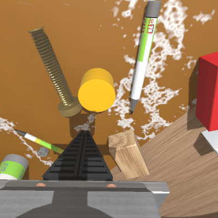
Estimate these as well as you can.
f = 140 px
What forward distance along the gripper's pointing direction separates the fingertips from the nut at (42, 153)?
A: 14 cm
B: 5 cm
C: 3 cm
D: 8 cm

D: 8 cm

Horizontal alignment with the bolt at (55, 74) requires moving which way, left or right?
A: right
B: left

B: left

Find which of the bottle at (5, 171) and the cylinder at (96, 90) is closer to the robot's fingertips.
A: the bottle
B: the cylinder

B: the cylinder

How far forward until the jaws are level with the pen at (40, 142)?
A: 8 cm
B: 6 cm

A: 8 cm

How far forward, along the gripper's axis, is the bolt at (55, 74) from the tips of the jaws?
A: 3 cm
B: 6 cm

B: 6 cm

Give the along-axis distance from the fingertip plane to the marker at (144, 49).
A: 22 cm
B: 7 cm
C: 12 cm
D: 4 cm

B: 7 cm

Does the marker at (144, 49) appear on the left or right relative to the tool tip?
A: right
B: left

A: right

